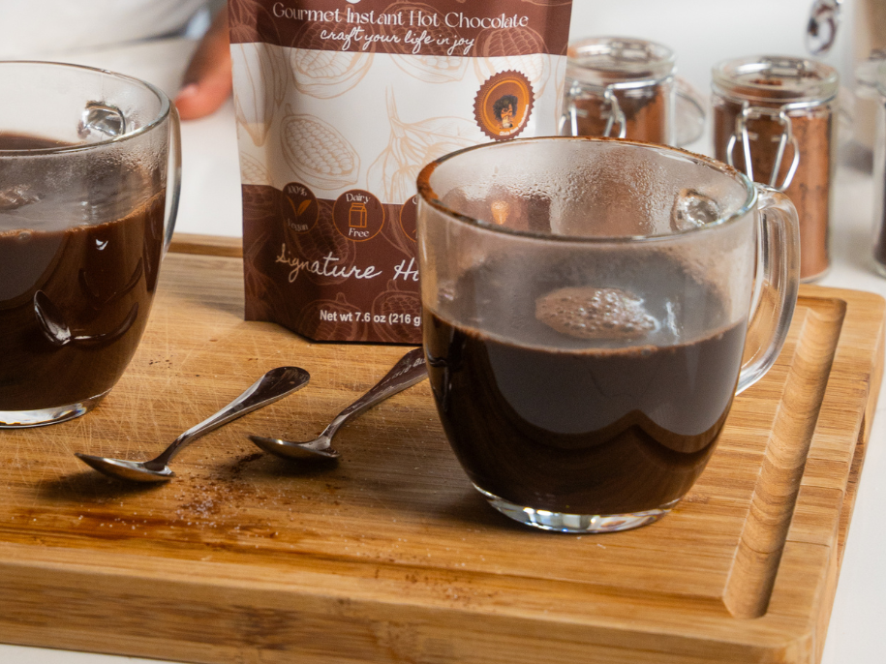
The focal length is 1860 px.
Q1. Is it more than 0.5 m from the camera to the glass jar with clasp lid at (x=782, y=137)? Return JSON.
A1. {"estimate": true}

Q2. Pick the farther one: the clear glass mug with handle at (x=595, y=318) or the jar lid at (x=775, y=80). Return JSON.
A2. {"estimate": "jar lid"}

